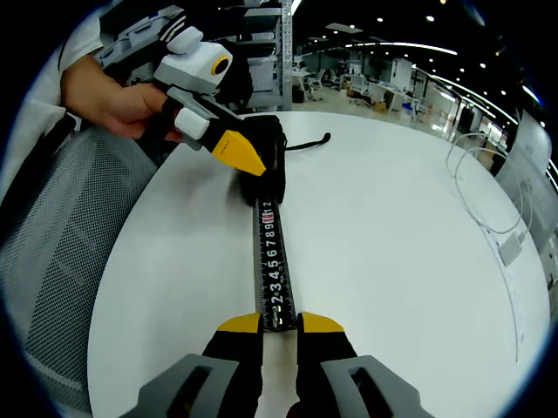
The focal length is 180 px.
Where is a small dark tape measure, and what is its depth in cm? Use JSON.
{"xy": [272, 269], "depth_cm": 13.0}
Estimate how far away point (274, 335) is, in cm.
11.6
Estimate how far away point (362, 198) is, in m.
0.210
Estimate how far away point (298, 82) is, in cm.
296.1
